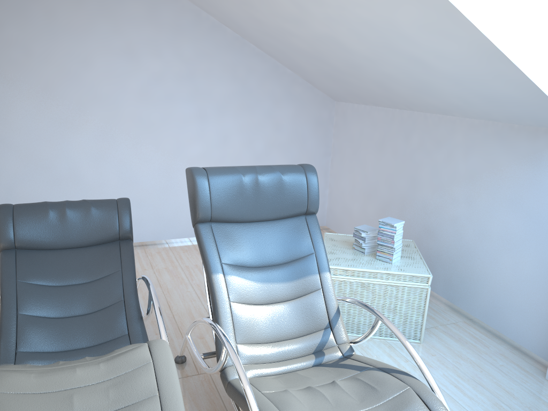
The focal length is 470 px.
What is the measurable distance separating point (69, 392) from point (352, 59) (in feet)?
9.76

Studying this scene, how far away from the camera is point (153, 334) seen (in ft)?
10.6

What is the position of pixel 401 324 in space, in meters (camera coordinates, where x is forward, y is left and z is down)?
(3.28, -0.88, 0.82)

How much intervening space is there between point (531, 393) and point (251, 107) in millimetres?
3492

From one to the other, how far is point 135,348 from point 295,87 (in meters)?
3.78

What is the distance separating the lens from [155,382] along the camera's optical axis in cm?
162

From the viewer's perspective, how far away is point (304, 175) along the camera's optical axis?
2686 mm

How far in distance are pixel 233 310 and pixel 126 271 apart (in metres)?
0.76

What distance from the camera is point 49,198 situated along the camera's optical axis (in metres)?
4.41

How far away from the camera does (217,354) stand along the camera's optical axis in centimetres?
225

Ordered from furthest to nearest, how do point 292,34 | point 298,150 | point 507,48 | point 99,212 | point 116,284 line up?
point 298,150 > point 292,34 > point 99,212 > point 116,284 > point 507,48

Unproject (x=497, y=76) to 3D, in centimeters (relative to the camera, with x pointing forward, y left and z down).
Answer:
(264, -124, -72)

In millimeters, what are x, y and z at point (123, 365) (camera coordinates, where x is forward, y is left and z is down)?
(1728, 549, 582)

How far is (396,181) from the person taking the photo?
439 centimetres

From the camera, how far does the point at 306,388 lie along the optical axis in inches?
78.2

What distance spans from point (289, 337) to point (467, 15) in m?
1.78

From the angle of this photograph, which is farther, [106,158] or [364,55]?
[106,158]

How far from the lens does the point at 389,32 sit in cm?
281

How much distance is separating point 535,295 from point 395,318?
0.92 metres

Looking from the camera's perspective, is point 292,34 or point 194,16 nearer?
point 292,34

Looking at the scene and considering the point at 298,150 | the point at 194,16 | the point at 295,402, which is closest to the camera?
the point at 295,402

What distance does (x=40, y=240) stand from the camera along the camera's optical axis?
8.92 feet
